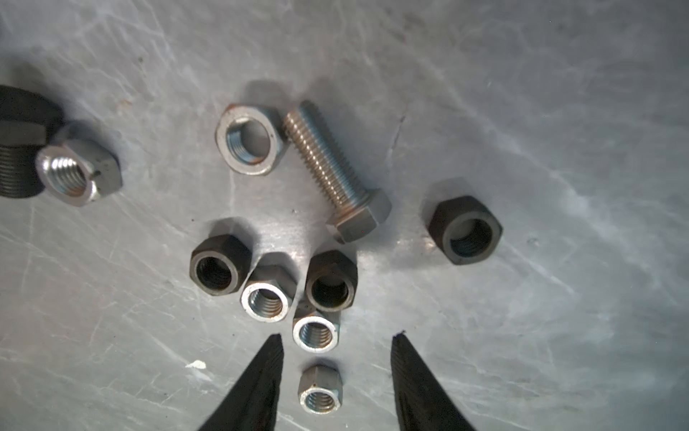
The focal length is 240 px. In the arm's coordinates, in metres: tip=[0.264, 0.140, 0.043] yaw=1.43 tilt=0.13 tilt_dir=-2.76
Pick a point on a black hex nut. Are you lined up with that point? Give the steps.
Black hex nut: pixel (331, 289)
Going straight down, the gripper lands at: (342, 312)
Offset right in the image ≈ -0.006 m
Offset up in the image ≈ 0.006 m
Image right, in the arm's axes = (cos(yaw), sin(yaw)) = (cos(1.43), sin(1.43)) = (0.140, 0.990)
Image up, in the arm's axes = (-sin(yaw), cos(yaw)) = (-0.990, 0.140)
Move = offset right × image right + offset up × image up = -0.006 × (0.140, 0.990) + 0.006 × (-0.990, 0.140) = (-0.007, -0.005) m
New position = tip + move = (0.264, 0.140) + (-0.007, -0.005) = (0.257, 0.135) m
Length of the move = √((-0.007)² + (-0.005)²) = 0.009 m
Lined up (within 0.02 m)? 0.009 < 0.02, so yes
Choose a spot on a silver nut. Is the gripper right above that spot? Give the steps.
Silver nut: pixel (319, 392)
Going straight down, the gripper lands at: (342, 312)
Offset right in the image ≈ -0.013 m
Offset up in the image ≈ -0.065 m
Image right, in the arm's axes = (cos(yaw), sin(yaw)) = (cos(1.43), sin(1.43)) = (0.140, 0.990)
Image up, in the arm's axes = (-sin(yaw), cos(yaw)) = (-0.990, 0.140)
Move = offset right × image right + offset up × image up = -0.013 × (0.140, 0.990) + (-0.065) × (-0.990, 0.140) = (0.063, -0.022) m
New position = tip + move = (0.264, 0.140) + (0.063, -0.022) = (0.327, 0.118) m
Length of the move = √(0.063² + (-0.022)²) = 0.067 m
Lined up (within 0.02 m)? 0.067 ≥ 0.02, so no
